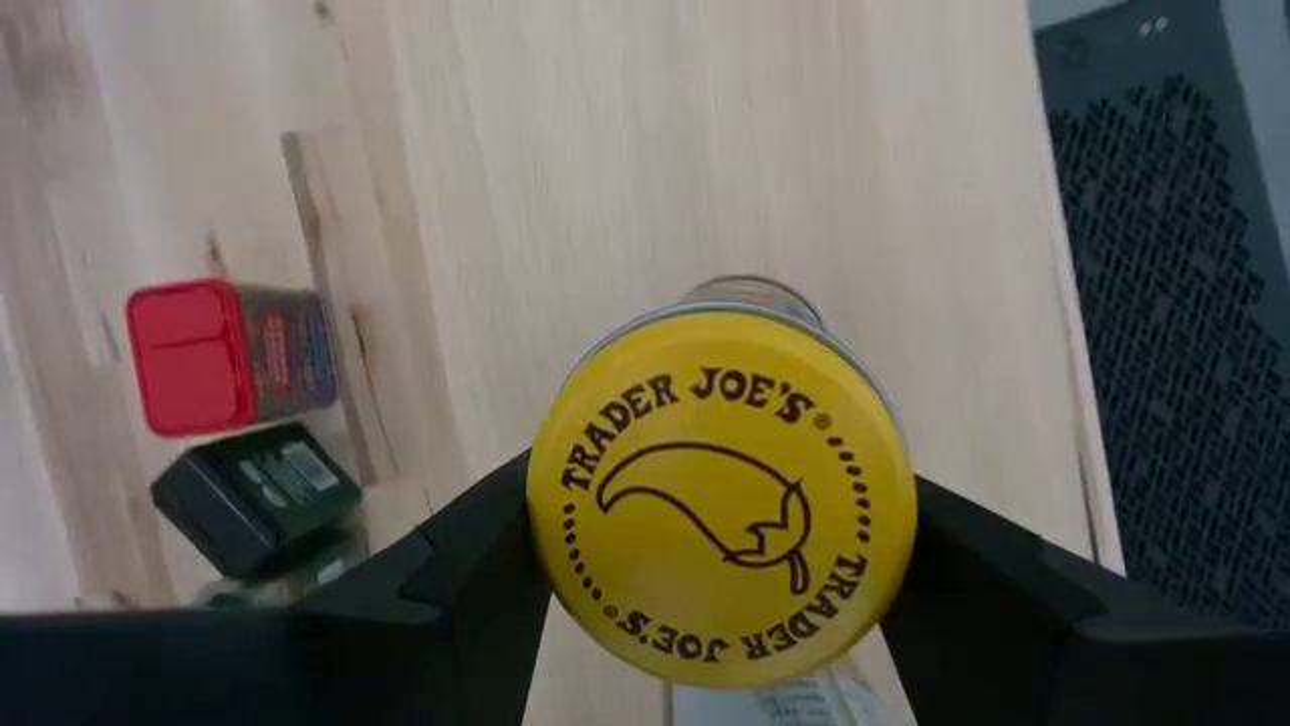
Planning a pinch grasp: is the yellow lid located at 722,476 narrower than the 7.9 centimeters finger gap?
Yes.
